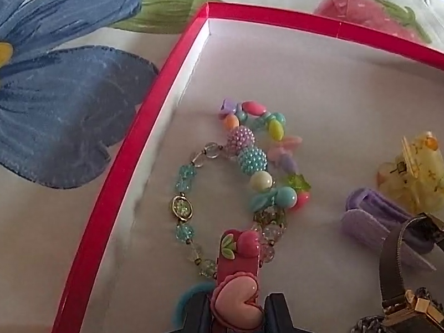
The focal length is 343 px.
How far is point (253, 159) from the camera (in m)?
0.152
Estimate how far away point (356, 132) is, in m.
0.186
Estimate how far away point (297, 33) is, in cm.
21.7
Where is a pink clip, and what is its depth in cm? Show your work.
Location: (237, 283)
Endpoints: (214, 290), (258, 290)
Apparent span = 258 - 214 = 44 px
True span ≈ 1.6 cm
Depth = focal length * true span / apparent span = 343 * 1.6 / 44 = 12.5 cm
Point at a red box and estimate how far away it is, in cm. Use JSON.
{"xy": [99, 221], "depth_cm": 12.3}
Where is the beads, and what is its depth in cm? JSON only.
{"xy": [259, 166], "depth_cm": 15.2}
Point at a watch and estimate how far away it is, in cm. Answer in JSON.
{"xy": [425, 326], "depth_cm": 10.7}
